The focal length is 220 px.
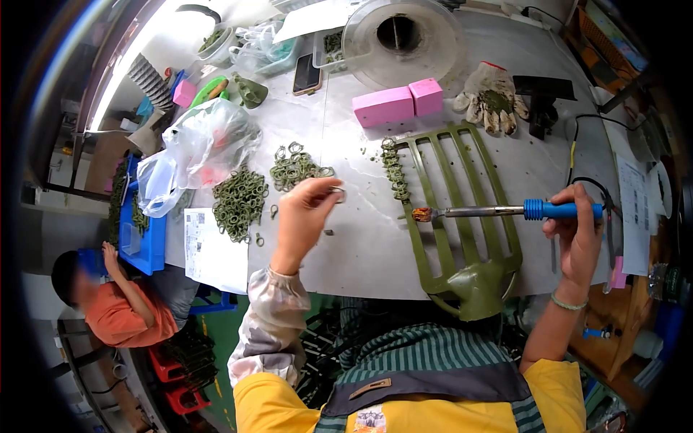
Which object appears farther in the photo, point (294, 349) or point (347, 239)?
point (347, 239)

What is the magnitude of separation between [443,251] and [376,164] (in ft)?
0.652

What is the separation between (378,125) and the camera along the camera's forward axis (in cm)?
40.9

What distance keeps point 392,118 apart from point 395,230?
0.719ft

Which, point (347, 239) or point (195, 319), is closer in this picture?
point (347, 239)

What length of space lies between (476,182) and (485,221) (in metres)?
0.071

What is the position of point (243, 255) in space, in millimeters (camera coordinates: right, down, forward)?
(-268, 66, 471)

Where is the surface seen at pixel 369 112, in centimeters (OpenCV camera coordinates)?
(2.3, -21.2, 37.0)

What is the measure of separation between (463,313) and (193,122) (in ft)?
2.014

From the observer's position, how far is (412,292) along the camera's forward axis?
15.04 inches

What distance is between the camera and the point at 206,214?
1.697 ft

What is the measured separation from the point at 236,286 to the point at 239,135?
0.370 metres

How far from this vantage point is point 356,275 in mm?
397

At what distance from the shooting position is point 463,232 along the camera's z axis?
320 mm

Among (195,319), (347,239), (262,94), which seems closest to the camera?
(347,239)

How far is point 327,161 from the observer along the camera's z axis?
433mm

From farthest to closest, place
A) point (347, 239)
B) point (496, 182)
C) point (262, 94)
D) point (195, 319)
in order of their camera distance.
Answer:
point (195, 319)
point (262, 94)
point (347, 239)
point (496, 182)

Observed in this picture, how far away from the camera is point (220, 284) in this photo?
467 millimetres

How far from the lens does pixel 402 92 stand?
33.5 cm

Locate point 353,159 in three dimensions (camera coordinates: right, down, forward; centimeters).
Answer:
(-0.7, -13.1, 41.6)

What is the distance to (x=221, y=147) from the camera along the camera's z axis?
0.460 metres

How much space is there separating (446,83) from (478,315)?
41.8cm
